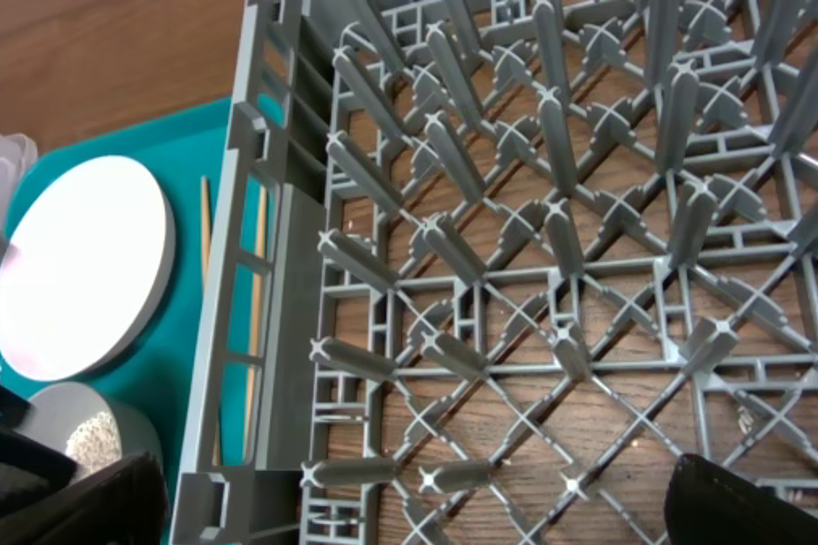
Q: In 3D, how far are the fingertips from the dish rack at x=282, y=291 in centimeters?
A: ~21.0cm.
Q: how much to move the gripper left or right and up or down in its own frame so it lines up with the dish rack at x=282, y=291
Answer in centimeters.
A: Left: 7.4cm, down: 5.0cm.
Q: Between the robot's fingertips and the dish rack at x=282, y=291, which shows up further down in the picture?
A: The robot's fingertips.
